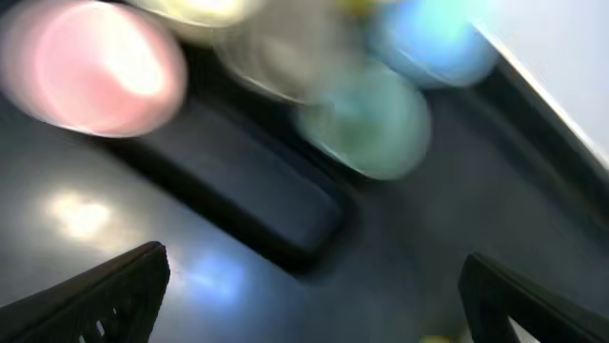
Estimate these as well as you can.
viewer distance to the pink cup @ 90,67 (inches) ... 7.1
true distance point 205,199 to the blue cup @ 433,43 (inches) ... 9.0
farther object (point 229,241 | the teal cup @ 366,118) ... point 229,241
